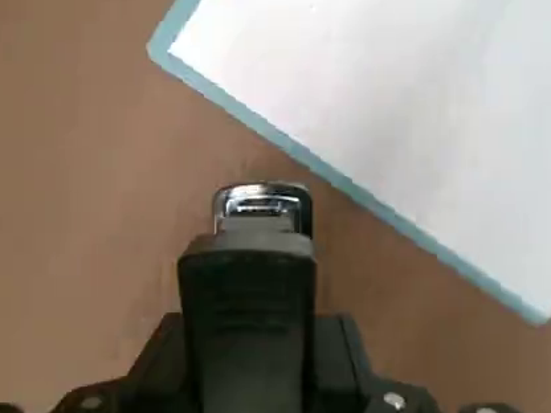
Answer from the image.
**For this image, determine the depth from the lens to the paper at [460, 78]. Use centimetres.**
30.6 centimetres

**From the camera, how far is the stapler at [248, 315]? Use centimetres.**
11.7 centimetres

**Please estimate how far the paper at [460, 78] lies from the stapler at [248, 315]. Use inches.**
9.7 inches

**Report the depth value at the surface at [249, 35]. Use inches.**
11.7 inches

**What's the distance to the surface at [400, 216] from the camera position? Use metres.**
0.319 metres

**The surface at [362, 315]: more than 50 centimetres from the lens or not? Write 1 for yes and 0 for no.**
0

